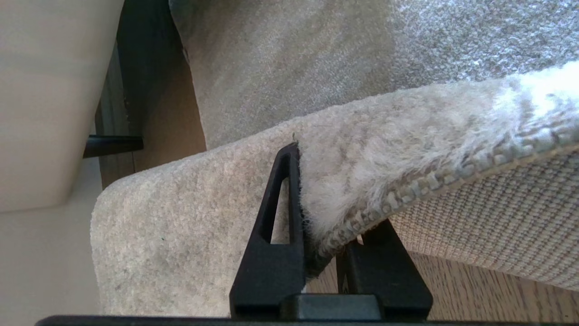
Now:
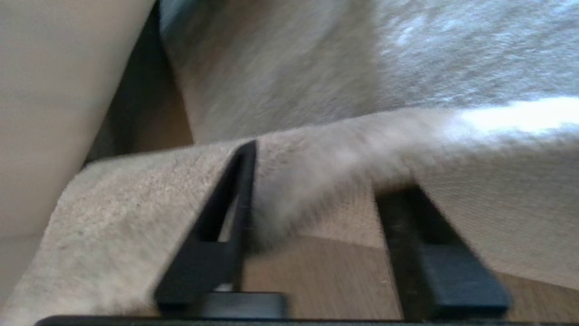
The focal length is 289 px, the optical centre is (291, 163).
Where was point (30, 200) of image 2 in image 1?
[38, 171]
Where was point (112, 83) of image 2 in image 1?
[105, 48]
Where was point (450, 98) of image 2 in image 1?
[481, 60]
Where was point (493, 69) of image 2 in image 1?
[541, 20]
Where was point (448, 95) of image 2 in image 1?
[478, 57]
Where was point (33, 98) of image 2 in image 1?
[19, 61]
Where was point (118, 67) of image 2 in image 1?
[109, 29]
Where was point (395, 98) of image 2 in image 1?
[413, 63]
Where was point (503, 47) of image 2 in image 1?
out of view
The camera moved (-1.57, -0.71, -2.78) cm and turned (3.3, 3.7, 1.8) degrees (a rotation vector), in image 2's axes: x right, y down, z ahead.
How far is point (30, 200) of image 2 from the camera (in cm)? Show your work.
Match in image 1: (38, 171)
Lens distortion: too large to triangulate
Estimated depth ≈ 46.5 cm
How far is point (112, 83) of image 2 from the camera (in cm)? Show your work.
Match in image 1: (105, 48)
Lens distortion: small
Corrected for the turn = (105, 48) rotated by (-3.3, -3.7, -1.8) degrees = (78, 68)
Disparity in x = 78 - 112 = -34 px
Pixels from centre = 78 - 291 = -213 px
Depth = (focal length · move right - pixels from centre · move ahead) / disparity = (289 · (-1.57) - (-213) · (-2.78)) / (-34) = (-453.73 - 592.14) / (-34) = -1045.87 / (-34) = 30.8 cm
